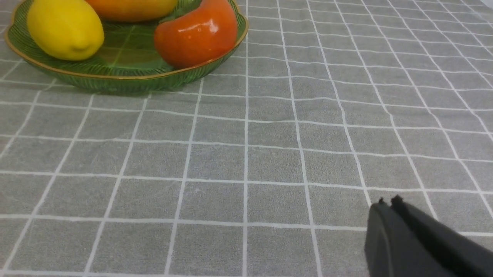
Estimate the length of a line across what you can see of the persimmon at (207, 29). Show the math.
Physical size: about 8.4 cm
Edges: (161, 56), (235, 14)
Size in pixels = sqrt((235 - 161)^2 + (56 - 14)^2) = 85 px
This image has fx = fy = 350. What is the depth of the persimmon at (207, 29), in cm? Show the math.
Depth = focal length * physical size / size in pixels = 350 * 8.4 / 85 = 34.6 cm
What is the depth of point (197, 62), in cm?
34.0
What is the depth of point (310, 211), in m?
0.255
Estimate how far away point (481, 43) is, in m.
0.489
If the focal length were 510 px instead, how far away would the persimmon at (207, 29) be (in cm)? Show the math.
Depth = focal length * physical size / size in pixels = 510 * 8.4 / 85 = 50.4 cm
